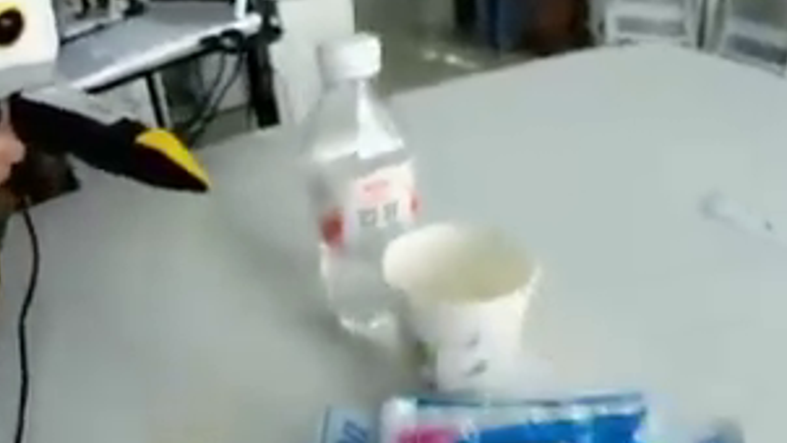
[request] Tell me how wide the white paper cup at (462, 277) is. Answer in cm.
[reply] Side to side, the width of the white paper cup at (462, 277) is about 5.8 centimetres.
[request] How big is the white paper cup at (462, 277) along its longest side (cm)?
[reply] A ruler laid along the white paper cup at (462, 277) would read about 8.6 centimetres.
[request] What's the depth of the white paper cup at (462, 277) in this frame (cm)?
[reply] The image puts the white paper cup at (462, 277) at a depth of 29.1 centimetres.
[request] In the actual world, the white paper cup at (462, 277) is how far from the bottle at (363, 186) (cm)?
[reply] Taking depth into account, the white paper cup at (462, 277) and the bottle at (363, 186) are 7.1 centimetres apart.
